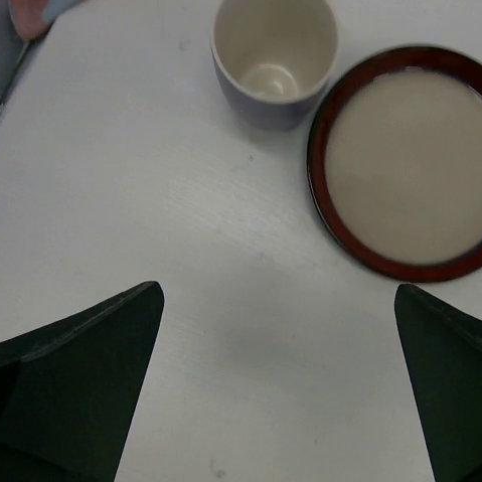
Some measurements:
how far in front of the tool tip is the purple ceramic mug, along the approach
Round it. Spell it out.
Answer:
twenty-four centimetres
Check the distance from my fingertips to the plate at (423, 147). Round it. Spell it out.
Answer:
twenty-six centimetres
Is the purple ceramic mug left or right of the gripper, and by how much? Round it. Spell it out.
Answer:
left by one centimetre
